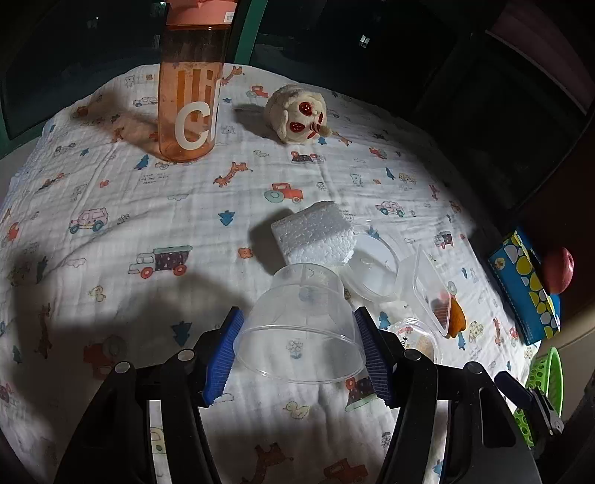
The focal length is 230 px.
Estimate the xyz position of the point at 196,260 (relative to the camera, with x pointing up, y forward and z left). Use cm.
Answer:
(-0.6, 17.9, 8.3)

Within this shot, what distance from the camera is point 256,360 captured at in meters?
0.119

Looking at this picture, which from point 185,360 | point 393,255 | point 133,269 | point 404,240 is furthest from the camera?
point 404,240

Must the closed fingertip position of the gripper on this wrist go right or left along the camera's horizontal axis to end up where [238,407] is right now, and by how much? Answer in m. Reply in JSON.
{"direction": "left", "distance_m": 0.040}

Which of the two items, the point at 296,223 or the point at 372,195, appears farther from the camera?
the point at 372,195

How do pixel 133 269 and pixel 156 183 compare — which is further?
pixel 156 183

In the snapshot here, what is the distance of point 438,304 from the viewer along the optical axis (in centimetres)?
22.4

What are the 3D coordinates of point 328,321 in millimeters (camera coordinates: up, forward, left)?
(-27, 89, -13)

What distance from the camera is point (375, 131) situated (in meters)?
0.458

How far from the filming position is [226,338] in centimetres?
8.7

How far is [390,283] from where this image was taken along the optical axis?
227mm

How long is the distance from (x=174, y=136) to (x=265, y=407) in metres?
0.266

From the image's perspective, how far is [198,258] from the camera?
0.591ft

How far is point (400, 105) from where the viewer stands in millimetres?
555

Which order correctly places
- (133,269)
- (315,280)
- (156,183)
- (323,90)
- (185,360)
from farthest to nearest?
(323,90), (156,183), (133,269), (315,280), (185,360)

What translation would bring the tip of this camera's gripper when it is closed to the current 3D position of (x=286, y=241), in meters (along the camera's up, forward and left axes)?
(0.044, 0.055, 0.008)

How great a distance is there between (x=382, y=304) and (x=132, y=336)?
22.1 cm

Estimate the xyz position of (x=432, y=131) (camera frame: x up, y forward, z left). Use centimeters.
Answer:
(42.8, 62.1, -47.7)

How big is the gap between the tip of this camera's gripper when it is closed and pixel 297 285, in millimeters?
30

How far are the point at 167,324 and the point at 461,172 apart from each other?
814 millimetres

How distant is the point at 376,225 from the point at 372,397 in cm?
19.4

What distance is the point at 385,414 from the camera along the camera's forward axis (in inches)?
5.89

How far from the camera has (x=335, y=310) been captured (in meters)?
0.097

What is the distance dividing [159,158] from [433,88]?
2.597 ft

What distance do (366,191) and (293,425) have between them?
0.288 meters

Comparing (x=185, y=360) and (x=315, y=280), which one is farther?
(x=315, y=280)

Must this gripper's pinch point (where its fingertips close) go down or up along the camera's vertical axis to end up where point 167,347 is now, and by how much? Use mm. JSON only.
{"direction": "down", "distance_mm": 33}
